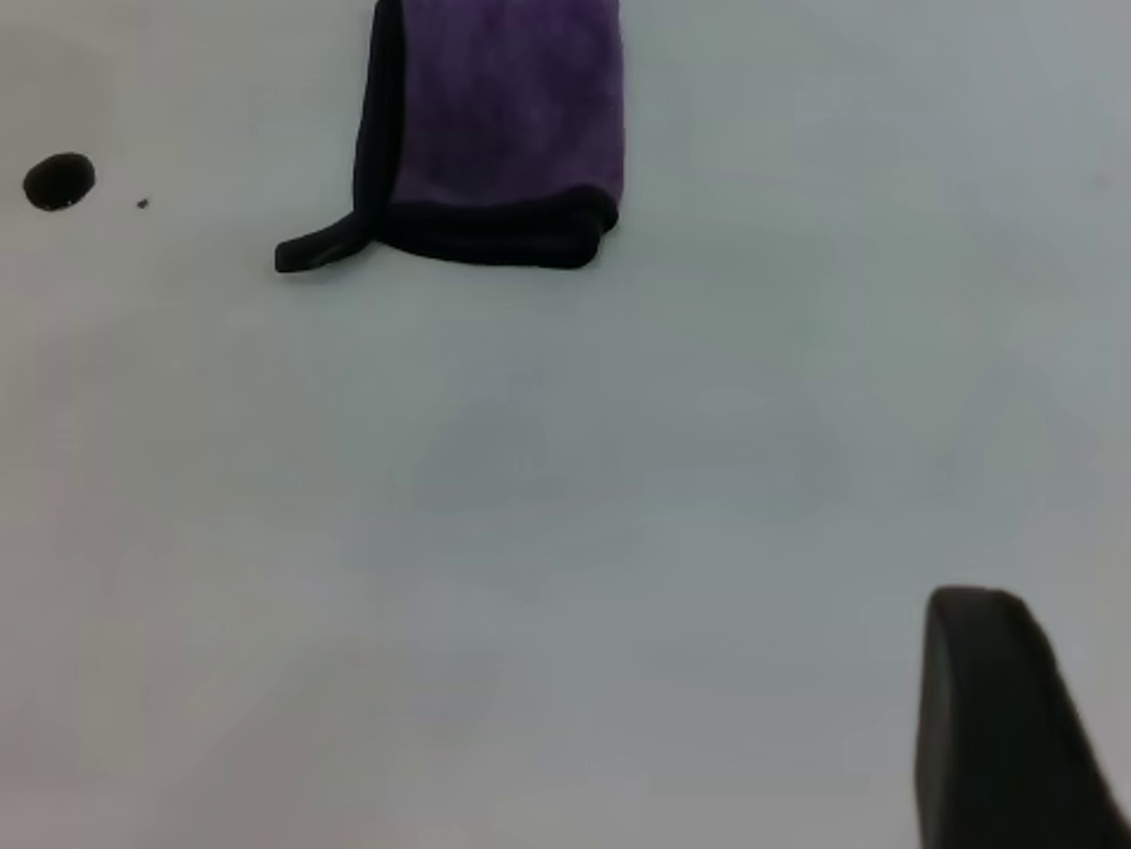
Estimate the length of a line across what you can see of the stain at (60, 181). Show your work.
True size ≈ 2.7 cm
Endpoints: (27, 198), (90, 166)
Size in the image = √((90 - 27)² + (198 - 166)²) = 71 px
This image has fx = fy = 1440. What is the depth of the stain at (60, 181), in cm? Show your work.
Distance from the camera = focal length × true size / size in the image = 1440 × 2.7 / 71 = 54.8 cm
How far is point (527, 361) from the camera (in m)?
0.53
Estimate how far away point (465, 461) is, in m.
0.51
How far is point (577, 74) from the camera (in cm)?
58.2
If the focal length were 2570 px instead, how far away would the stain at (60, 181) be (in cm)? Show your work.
Distance from the camera = focal length × true size / size in the image = 2570 × 2.7 / 71 = 97.7 cm
